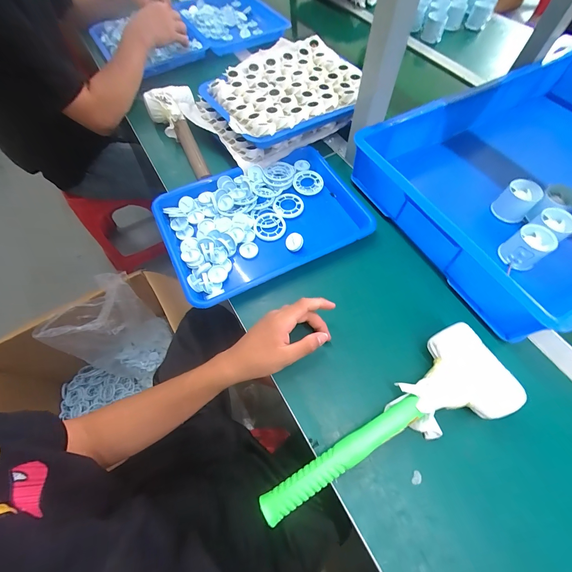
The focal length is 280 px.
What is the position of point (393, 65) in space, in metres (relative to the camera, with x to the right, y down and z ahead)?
(0.166, -0.342, 0.441)

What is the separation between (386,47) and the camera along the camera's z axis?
41.6 cm

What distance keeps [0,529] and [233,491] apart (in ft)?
0.932

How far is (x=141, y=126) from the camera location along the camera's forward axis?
2.134 ft

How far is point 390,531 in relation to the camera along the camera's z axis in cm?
31.7

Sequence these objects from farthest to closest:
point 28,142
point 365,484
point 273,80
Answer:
point 28,142
point 273,80
point 365,484

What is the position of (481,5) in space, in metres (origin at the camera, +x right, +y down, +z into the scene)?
(0.593, -0.849, 0.861)

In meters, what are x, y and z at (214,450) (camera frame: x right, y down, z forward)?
(-0.119, 0.275, 0.477)

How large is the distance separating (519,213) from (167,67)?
91.5cm

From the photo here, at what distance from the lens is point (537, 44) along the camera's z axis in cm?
59.3

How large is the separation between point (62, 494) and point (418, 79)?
1.299 metres

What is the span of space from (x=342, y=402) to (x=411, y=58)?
103.5cm

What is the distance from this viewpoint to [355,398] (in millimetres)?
396

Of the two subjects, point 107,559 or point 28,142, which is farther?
point 28,142

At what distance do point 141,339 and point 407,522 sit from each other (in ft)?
2.977

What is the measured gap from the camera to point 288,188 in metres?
0.540

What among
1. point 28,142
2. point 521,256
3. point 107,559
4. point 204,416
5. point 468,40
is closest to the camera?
point 107,559

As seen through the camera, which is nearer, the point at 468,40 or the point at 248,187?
the point at 248,187

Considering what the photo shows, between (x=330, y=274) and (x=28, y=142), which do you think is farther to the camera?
(x=28, y=142)

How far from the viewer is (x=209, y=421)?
52.4 centimetres

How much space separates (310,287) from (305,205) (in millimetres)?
155

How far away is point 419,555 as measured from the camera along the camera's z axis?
310 millimetres

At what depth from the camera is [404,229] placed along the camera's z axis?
0.492 meters
